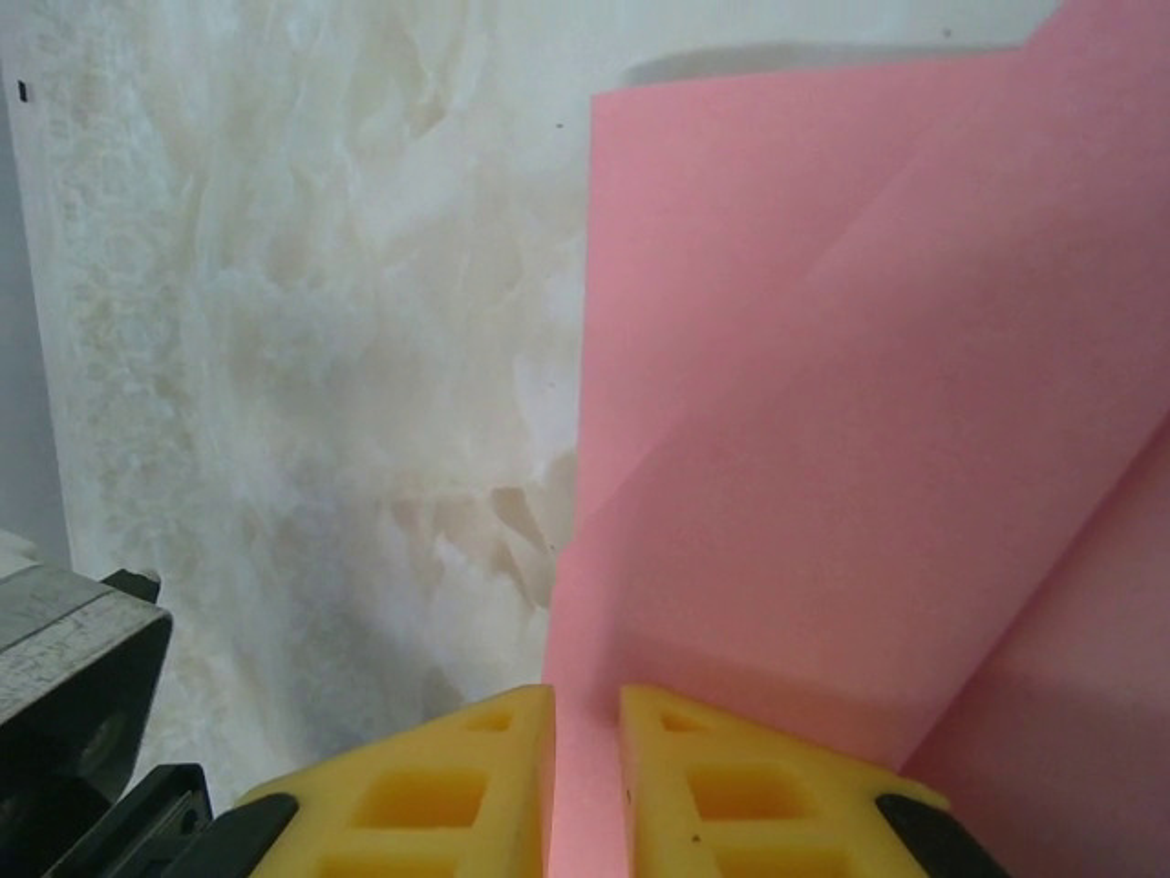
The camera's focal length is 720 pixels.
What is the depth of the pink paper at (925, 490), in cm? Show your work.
Physical span ≈ 3.5 cm
Edges: (733, 345), (1042, 579)
Span in the image = √((1042 − 733)² + (579 − 345)²) = 388 px
Distance from the camera = focal length × physical span / span in the image = 720 × 3.5 / 388 = 6.5 cm
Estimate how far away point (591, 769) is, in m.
0.10
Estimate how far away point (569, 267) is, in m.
0.10
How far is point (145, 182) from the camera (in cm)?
25.1
